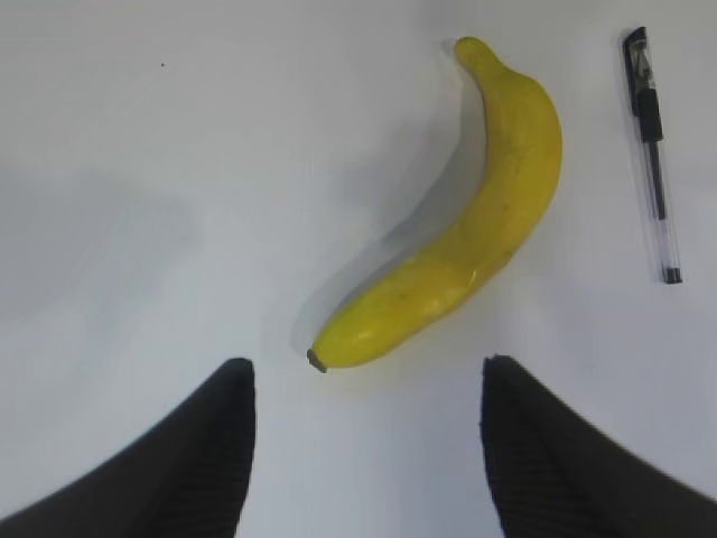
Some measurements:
[request] Give the range difference of the point at (272, 216) relative to the point at (195, 450). [cm]
[reply] 21.4 cm.
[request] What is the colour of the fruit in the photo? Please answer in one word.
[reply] Yellow
[request] 22 cm: is the point at (133, 196) farther than that from the camera?
[reply] Yes.
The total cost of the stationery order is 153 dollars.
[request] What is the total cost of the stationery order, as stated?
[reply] The total cost of the stationery order is 153 dollars.
[request] How far away from the viewer does the point at (62, 353) sit in cm?
[reply] 27.9 cm.
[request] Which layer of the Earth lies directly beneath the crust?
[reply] The mantle
[request] How far into the scene is the yellow banana located at (465, 231), counting from the camera in cm?
[reply] 27.3 cm.
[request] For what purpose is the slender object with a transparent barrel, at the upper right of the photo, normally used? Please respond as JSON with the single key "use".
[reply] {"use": "writing"}
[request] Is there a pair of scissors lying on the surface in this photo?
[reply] No, there are no scissors in the photo.
